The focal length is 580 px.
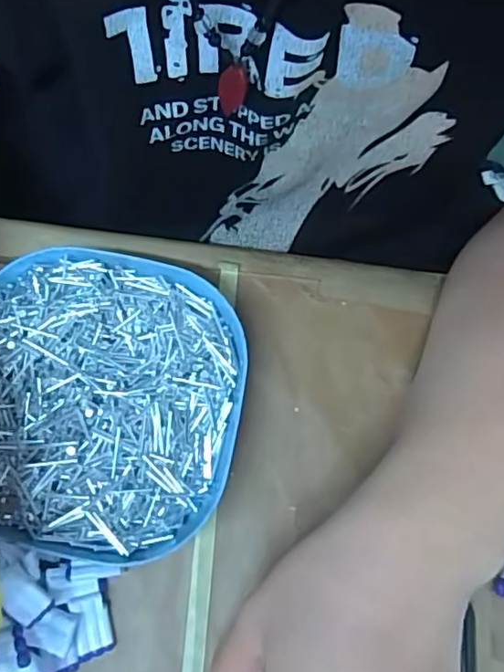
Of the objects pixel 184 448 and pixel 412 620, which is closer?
pixel 412 620

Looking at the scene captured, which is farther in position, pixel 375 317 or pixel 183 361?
pixel 375 317

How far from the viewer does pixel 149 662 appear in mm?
279

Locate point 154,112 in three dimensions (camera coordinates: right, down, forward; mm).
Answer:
(-51, -116, 286)

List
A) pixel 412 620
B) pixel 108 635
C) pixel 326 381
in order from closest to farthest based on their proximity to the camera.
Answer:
pixel 412 620
pixel 108 635
pixel 326 381

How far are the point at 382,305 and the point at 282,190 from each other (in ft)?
0.291

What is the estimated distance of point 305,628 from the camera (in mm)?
224

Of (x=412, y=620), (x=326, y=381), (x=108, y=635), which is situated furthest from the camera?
(x=326, y=381)

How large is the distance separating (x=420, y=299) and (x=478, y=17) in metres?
0.154

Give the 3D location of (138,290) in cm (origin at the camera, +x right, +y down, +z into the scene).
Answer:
(-6.1, -2.5, 30.0)

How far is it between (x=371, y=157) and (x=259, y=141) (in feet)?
0.220

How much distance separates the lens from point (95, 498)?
0.271m

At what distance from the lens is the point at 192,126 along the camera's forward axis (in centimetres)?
30.3

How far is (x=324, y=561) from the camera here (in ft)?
0.773

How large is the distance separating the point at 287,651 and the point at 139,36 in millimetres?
259

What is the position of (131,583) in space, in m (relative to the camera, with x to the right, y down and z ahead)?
(-0.060, 0.117, 0.283)

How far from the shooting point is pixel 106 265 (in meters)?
0.296

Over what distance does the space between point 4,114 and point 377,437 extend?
1.203 feet

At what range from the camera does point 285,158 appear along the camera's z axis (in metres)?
0.321

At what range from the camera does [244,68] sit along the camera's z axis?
263 mm

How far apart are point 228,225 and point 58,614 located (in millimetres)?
237

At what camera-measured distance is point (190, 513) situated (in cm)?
28.0

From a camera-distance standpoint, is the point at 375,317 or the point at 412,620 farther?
the point at 375,317
